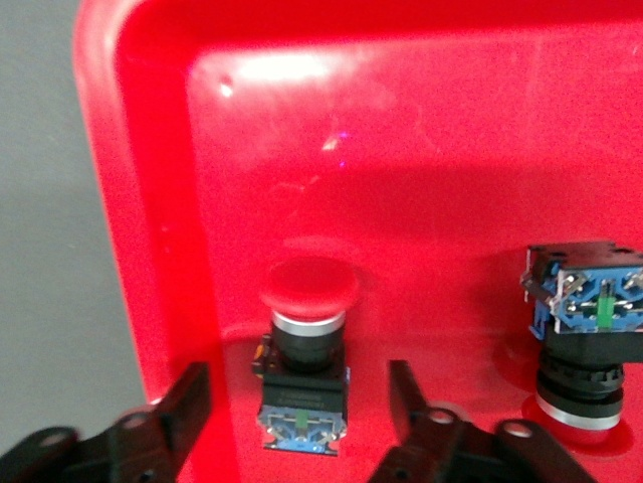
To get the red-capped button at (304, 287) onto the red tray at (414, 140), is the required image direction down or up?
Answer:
up
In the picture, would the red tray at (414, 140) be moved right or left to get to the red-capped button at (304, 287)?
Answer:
left
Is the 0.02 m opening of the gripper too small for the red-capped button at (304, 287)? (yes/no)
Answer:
Yes.
